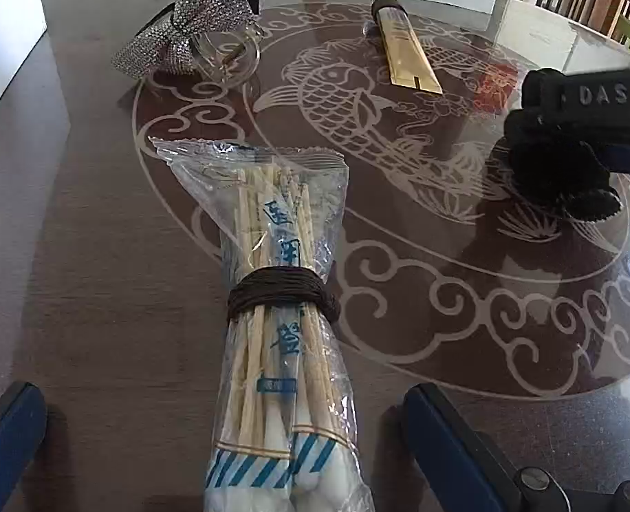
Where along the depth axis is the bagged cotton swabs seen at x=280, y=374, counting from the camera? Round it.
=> ~9 centimeters
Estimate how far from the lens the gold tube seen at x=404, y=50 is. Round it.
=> ~26 centimeters
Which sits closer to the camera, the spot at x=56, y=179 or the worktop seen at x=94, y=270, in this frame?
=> the worktop seen at x=94, y=270
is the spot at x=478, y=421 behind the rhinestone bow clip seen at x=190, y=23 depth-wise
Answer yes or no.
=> no
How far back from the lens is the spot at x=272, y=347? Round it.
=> ~9 centimeters
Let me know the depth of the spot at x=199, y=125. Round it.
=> ~19 centimeters
